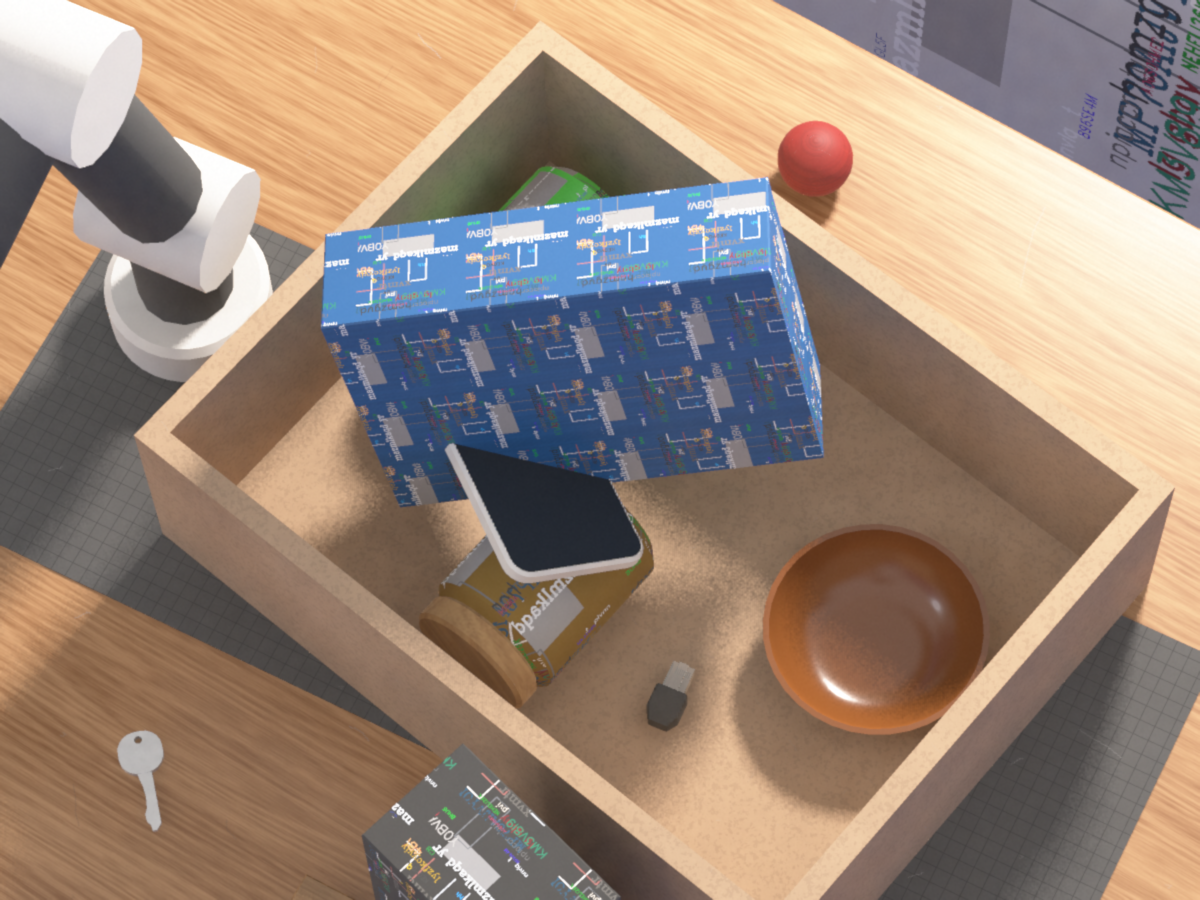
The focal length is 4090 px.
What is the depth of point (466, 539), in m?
2.073
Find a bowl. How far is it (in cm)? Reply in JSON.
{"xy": [875, 629], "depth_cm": 204.5}
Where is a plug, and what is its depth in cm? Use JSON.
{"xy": [670, 697], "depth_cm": 202.2}
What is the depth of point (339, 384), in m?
2.111
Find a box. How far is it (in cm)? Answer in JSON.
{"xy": [578, 338], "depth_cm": 190.3}
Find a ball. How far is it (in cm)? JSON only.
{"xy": [815, 158], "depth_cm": 212.2}
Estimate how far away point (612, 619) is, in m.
2.054
